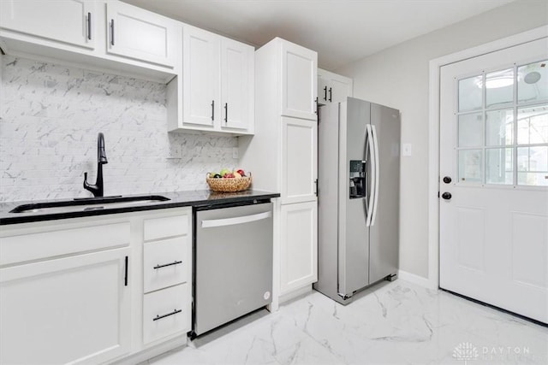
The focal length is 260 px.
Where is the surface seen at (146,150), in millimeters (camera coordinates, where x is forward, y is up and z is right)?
(2055, 256, -1000)

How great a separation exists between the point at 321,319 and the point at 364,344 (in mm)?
358

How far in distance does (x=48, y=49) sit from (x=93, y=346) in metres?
1.67

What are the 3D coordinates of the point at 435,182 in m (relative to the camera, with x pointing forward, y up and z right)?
(2.42, 0.00, 1.50)

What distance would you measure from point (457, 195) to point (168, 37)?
2.67 metres

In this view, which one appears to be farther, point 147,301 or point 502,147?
point 502,147

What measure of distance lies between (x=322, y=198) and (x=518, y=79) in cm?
174

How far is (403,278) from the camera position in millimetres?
2664

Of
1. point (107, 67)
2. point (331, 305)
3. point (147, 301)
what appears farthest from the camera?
point (331, 305)

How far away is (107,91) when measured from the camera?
1889 millimetres

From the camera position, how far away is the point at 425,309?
2.11 m

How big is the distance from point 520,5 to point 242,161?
2461 mm

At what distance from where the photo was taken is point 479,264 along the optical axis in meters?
2.18

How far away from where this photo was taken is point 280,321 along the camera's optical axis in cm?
194

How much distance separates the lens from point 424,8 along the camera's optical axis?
6.81ft

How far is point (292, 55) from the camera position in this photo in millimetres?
2119

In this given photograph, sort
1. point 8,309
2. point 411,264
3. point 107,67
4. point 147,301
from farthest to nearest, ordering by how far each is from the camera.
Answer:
point 411,264, point 107,67, point 147,301, point 8,309

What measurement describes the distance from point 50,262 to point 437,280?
2882 mm

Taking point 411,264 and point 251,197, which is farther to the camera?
point 411,264

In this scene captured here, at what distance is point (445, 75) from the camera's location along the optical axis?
2.36 meters

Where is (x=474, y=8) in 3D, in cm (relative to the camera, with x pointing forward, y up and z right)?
(207, 138, 159)

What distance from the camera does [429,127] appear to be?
8.06 ft

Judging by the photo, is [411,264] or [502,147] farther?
[411,264]
